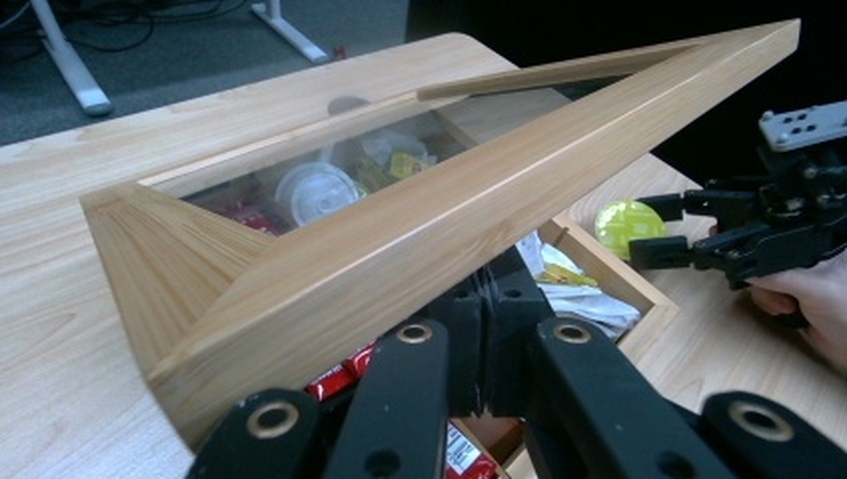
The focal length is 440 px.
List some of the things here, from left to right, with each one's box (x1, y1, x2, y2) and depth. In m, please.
1. white metal table leg: [32, 0, 112, 116]; 1.308 m
2. yellow snack packet: [541, 263, 597, 285]; 0.258 m

